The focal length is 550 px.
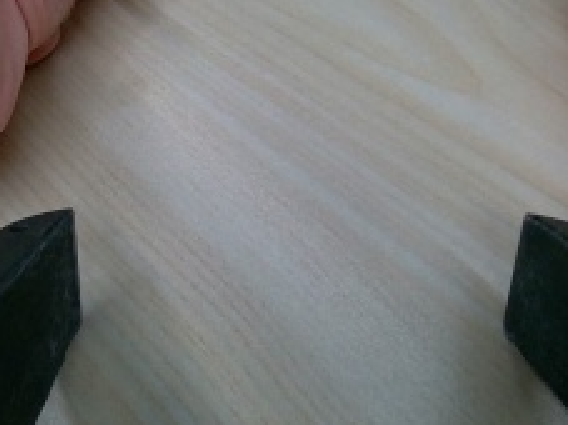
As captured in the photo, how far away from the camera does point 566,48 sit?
0.464 feet

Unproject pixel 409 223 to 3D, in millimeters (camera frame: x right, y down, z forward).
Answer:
(26, 2, 115)

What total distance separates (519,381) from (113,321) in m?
0.07

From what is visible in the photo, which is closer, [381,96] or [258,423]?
[258,423]

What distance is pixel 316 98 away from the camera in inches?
5.07

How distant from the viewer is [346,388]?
9.9cm

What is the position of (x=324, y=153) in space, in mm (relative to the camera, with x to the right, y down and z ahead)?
(9, -13, 122)

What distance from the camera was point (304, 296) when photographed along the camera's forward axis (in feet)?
0.35

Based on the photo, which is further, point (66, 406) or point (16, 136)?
point (16, 136)

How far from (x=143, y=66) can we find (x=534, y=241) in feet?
0.31

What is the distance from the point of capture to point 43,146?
118 millimetres

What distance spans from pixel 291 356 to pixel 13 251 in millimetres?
52

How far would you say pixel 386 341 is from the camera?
0.339ft

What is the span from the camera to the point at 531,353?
89 millimetres

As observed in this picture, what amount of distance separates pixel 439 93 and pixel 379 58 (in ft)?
0.06

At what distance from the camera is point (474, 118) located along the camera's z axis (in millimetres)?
129

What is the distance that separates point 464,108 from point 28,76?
0.10m

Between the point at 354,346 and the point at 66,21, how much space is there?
107 mm

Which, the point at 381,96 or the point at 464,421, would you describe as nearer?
the point at 464,421

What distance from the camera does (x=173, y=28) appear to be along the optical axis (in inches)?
5.37

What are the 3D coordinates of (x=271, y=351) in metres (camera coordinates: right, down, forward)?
(-0.002, 0.025, 0.101)
